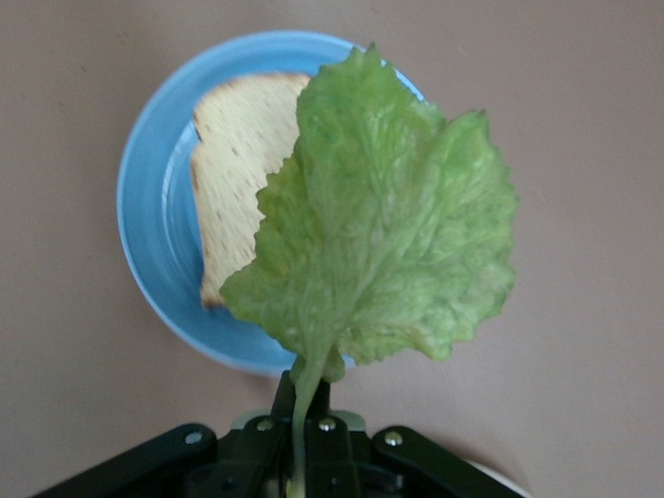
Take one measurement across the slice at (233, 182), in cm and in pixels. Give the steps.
Actual size ≈ 14.0 cm
Opposite edges: (208, 307), (256, 75)
Size in the image = √((256 - 208)² + (307 - 75)²) = 237 px
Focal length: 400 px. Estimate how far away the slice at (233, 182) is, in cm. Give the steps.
Distance from the camera = focal length · actual size / size in the image = 400 · 14.0 / 237 = 23.6 cm
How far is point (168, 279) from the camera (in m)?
0.237
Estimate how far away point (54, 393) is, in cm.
25.4
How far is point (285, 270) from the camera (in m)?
0.135
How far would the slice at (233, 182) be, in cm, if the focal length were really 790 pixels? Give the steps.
Distance from the camera = focal length · actual size / size in the image = 790 · 14.0 / 237 = 46.7 cm
